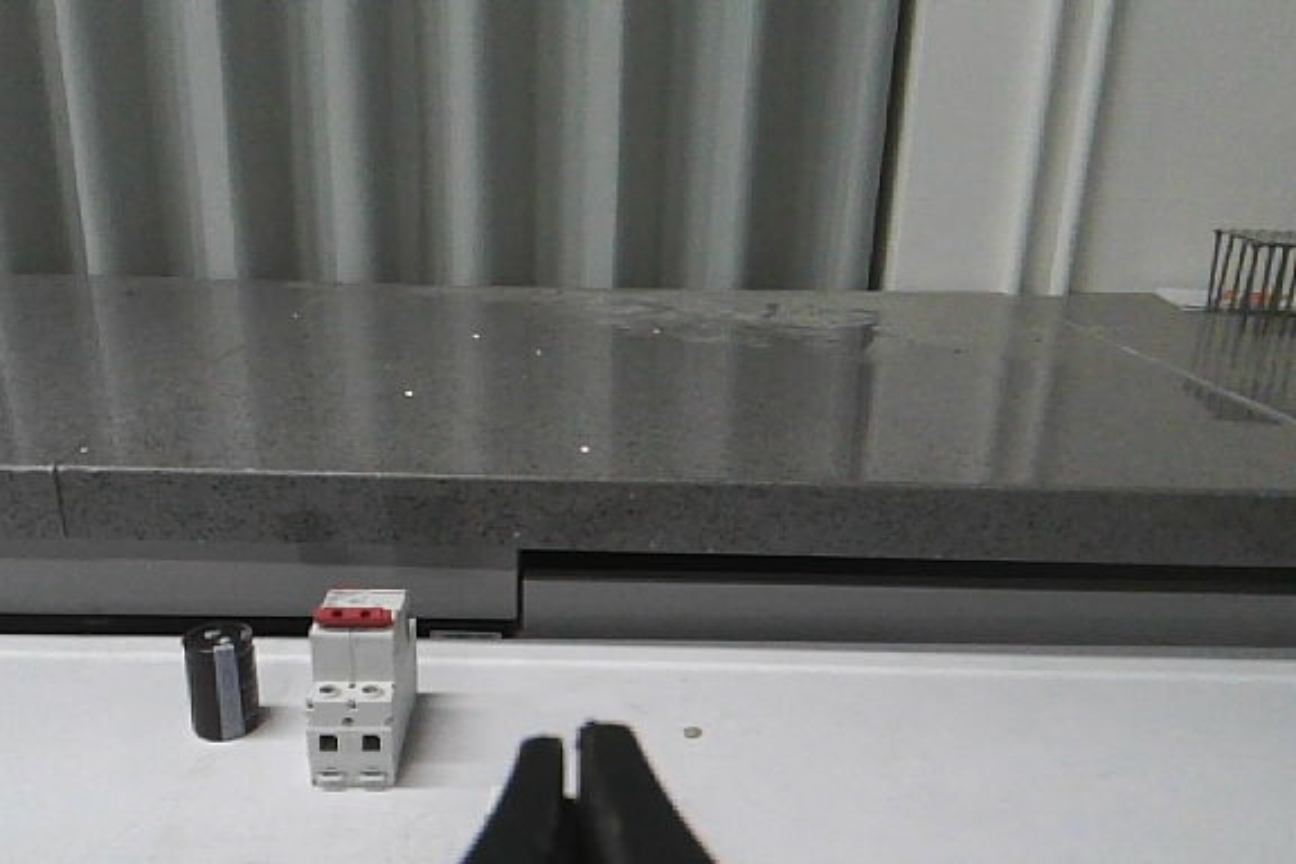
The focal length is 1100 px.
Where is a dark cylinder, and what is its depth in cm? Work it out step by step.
Location: (219, 646)
Edge pixels: (216, 625), (229, 739)
Apparent size = √((229 − 216)² + (739 − 625)²) = 115 px
Physical size ≈ 5.1 cm
Depth = focal length × physical size ÷ apparent size = 1100 × 5.1 ÷ 115 = 48.8 cm
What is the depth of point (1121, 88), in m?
1.032
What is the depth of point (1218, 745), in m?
0.499
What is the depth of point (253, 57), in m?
1.059
